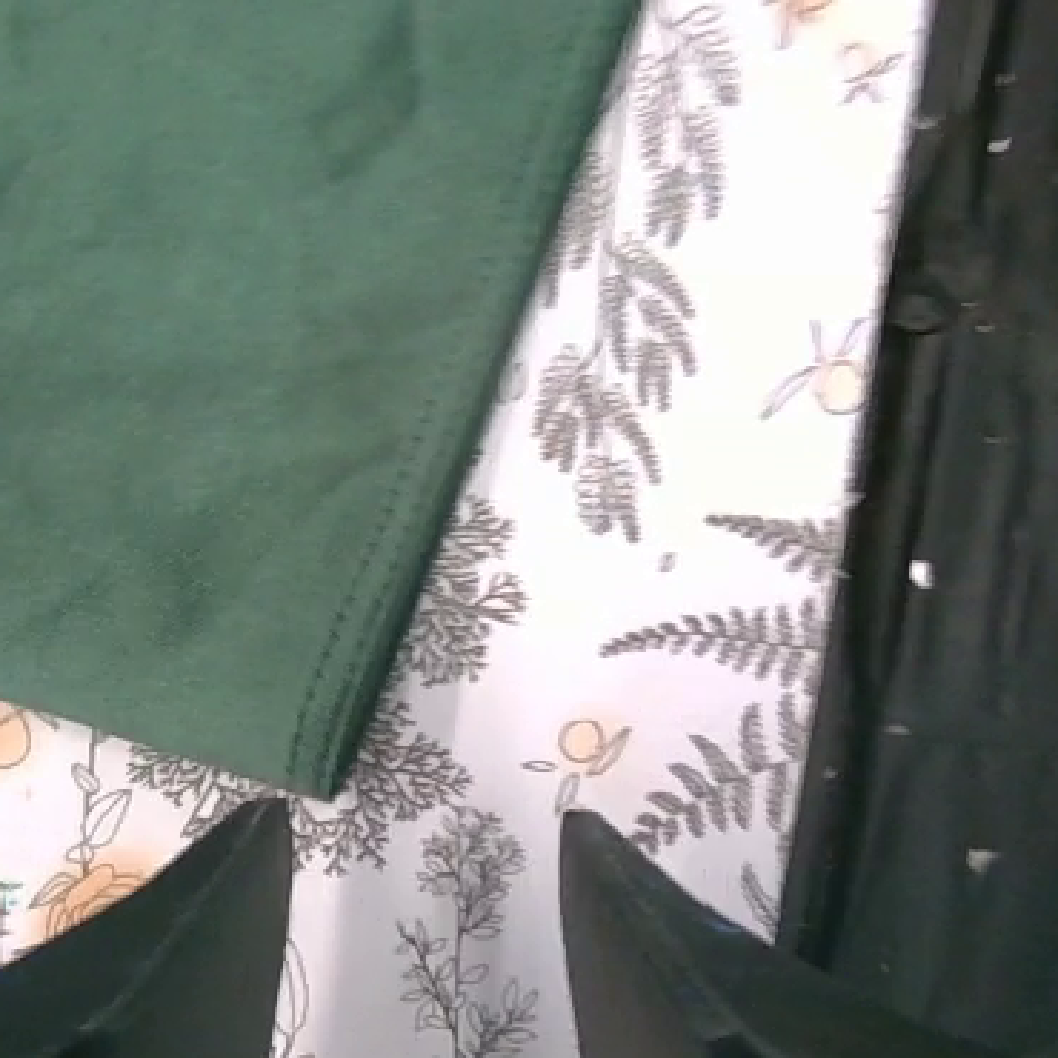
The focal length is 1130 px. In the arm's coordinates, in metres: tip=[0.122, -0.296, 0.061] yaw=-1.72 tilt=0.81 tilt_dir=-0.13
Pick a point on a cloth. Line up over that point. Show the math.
Cloth: at (27, 350)
Going straight down, the gripper lands at: (431, 783)
Error right in the image ≈ -0.068 m
Error up in the image ≈ 0.074 m
Image right, in the arm's axes = (cos(yaw), sin(yaw)) = (cos(-1.72), sin(-1.72)) = (-0.149, -0.989)
Image up, in the arm's axes = (-sin(yaw), cos(yaw)) = (0.989, -0.149)
Move = error right × image right + error up × image up = -0.068 × (-0.149, -0.989) + 0.074 × (0.989, -0.149) = (0.083, 0.056) m
New position = tip + move = (0.122, -0.296) + (0.083, 0.056) = (0.205, -0.240) m
Length of the move = √(0.083² + 0.056²) = 0.100 m
Lined up already (within 0.02 m)? 0.100 ≥ 0.02, so no
